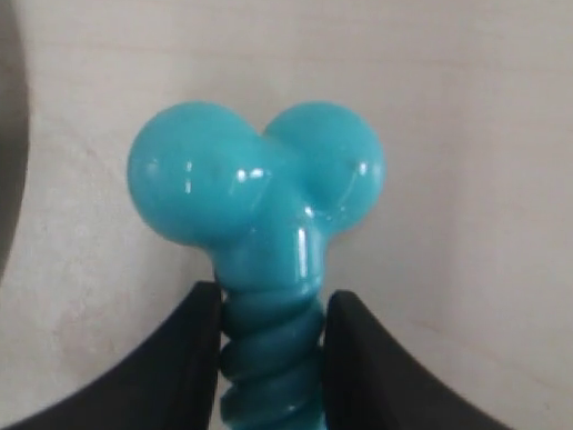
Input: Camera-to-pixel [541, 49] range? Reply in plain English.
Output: The depth is 162 mm.
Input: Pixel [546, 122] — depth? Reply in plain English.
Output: Approximately 162 mm.
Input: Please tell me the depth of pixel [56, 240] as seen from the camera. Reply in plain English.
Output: Around 143 mm.
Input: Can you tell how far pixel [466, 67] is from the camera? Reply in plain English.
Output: Looks like 159 mm.
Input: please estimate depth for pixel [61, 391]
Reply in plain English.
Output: 142 mm or so.
